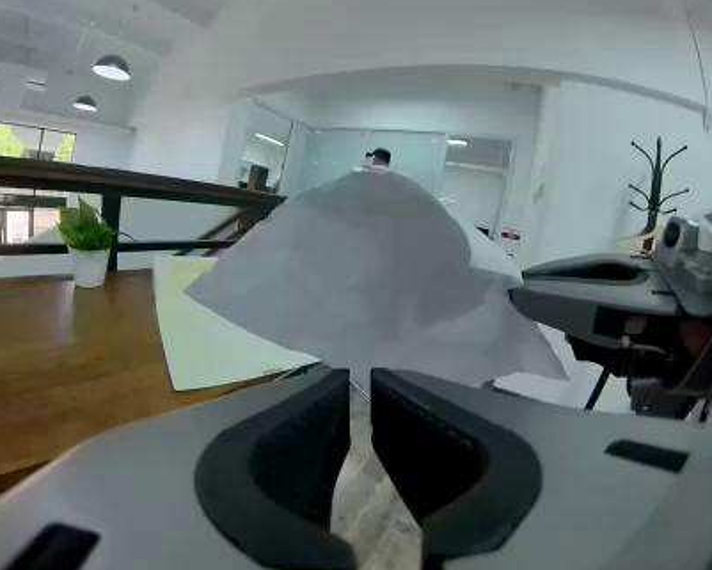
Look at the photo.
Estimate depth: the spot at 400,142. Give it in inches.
Its depth is about 141.5 in.
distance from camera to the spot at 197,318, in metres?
0.545 m, roughly.
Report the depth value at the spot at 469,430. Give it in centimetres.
Roughly 6.3 cm from the viewpoint.
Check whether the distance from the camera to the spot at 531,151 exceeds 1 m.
Yes.
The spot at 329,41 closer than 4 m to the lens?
Yes.
